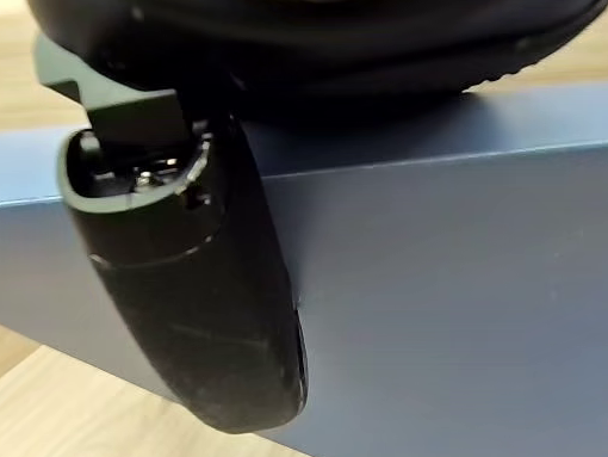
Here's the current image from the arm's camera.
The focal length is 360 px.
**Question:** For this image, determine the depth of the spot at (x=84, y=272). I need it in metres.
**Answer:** 0.100

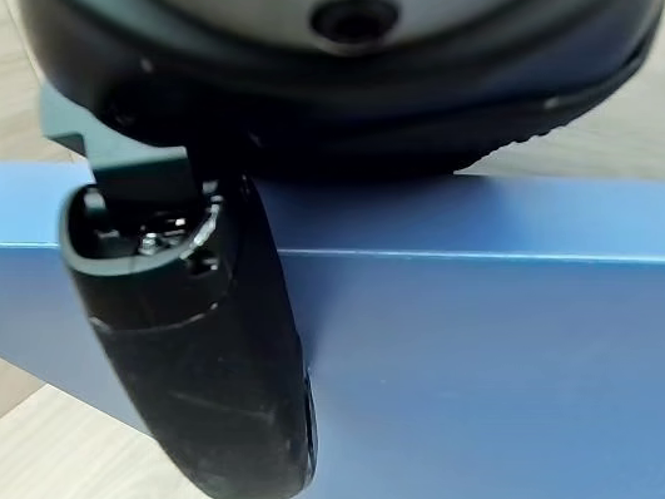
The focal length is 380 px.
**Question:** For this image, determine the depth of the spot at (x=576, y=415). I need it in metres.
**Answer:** 0.093

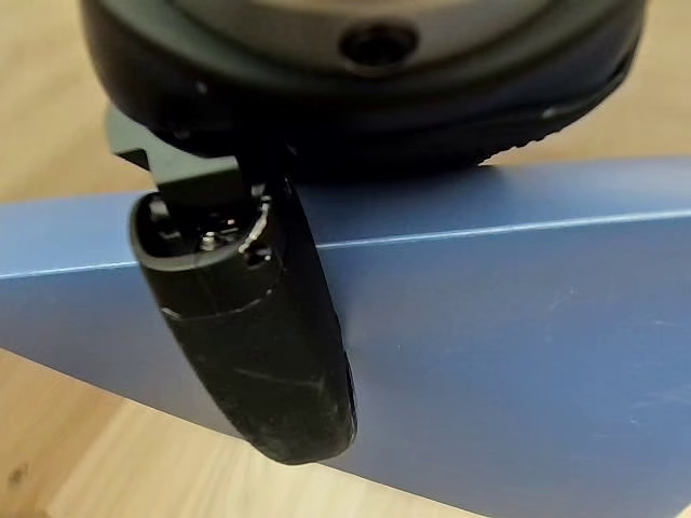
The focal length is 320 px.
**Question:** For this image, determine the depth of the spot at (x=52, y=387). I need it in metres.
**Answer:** 0.168

